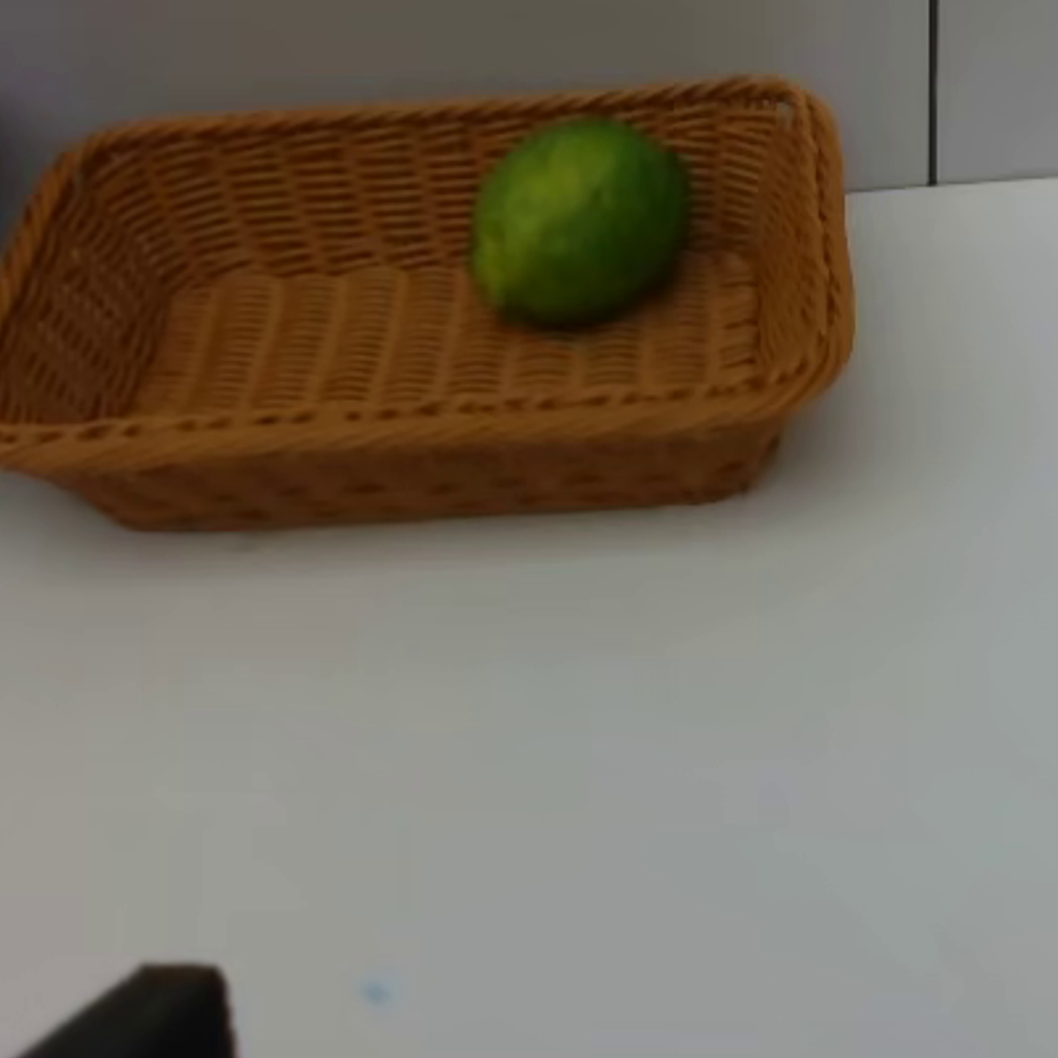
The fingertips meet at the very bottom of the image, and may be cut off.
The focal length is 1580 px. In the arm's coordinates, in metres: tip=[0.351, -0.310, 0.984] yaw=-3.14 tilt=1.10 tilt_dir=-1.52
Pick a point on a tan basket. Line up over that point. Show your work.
Tan basket: at (414, 456)
Spot straight below the gripper: below the image
Offset right in the image ≈ -0.133 m
Offset up in the image ≈ 0.318 m
Image right, in the arm's axes = (cos(yaw), sin(yaw)) = (cos(-3.14), sin(-3.14)) = (-1.000, -0.002)
Image up, in the arm's axes = (-sin(yaw), cos(yaw)) = (0.002, -1.000)
Move = offset right × image right + offset up × image up = -0.133 × (-1.000, -0.002) + 0.318 × (0.002, -1.000) = (0.134, -0.318) m
New position = tip + move = (0.351, -0.310) + (0.134, -0.318) = (0.485, -0.628) m
Length of the move = √(0.134² + (-0.318)²) = 0.345 m
Already lined up (within 0.02 m)? 0.345 ≥ 0.02, so no
